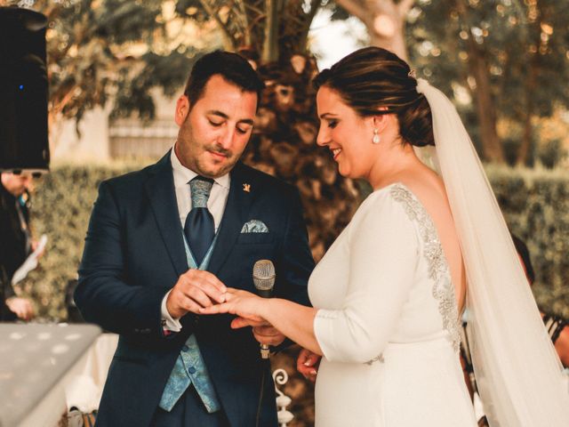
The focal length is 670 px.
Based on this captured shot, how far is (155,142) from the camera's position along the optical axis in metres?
18.4

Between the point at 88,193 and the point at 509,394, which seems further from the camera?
the point at 88,193

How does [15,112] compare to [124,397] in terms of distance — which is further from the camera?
[15,112]

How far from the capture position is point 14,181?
5199 millimetres

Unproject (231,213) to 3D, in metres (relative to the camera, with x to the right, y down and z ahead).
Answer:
(-0.19, 0.00, 2.38)

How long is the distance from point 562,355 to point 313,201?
59.5 inches

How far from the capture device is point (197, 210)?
240 cm

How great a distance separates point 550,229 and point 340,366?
6806mm

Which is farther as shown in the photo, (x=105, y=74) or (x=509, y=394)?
(x=105, y=74)

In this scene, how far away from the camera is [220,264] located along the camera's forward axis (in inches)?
91.1

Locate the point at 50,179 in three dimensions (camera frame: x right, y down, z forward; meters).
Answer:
(-3.33, -0.49, 9.45)

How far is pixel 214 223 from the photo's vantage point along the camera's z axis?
2.42 metres

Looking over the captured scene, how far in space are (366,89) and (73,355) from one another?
1.22 meters

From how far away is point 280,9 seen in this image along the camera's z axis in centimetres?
373

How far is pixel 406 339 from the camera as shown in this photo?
2.08m

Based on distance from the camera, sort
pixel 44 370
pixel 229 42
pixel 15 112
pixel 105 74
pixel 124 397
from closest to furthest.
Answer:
pixel 44 370 < pixel 124 397 < pixel 15 112 < pixel 229 42 < pixel 105 74

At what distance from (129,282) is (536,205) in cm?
701

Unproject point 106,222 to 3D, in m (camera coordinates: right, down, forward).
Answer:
(-0.62, 0.03, 2.31)

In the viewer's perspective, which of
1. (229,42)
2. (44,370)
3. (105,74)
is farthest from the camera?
(105,74)

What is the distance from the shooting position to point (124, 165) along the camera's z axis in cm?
984

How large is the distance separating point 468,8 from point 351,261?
414 inches

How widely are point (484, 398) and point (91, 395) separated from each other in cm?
227

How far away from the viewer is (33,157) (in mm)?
3086
